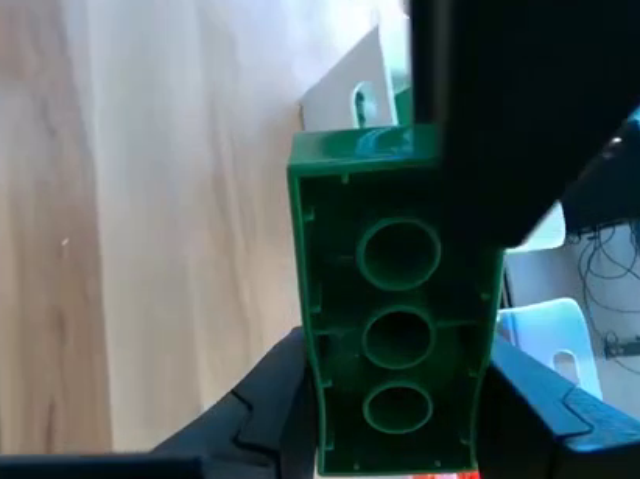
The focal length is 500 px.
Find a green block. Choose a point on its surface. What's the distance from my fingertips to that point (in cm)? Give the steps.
Where the fingertips would meet: at (385, 348), depth ≈ 10.9 cm
Green block: at (394, 294), depth ≈ 7.9 cm
Ahead = object depth − fingertip depth = 7.9 − 10.9 = -3.0 cm
Right of the fingertips ≈ -0.1 cm
Down from the fingertips ≈ -1.4 cm
Distance = √(ahead² + right² + down²) = √((-3.0)² + (-0.1)² + (-1.4)²) = 3.3 cm
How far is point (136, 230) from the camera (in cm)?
24.7
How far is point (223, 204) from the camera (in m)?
0.285
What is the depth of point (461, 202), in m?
0.068
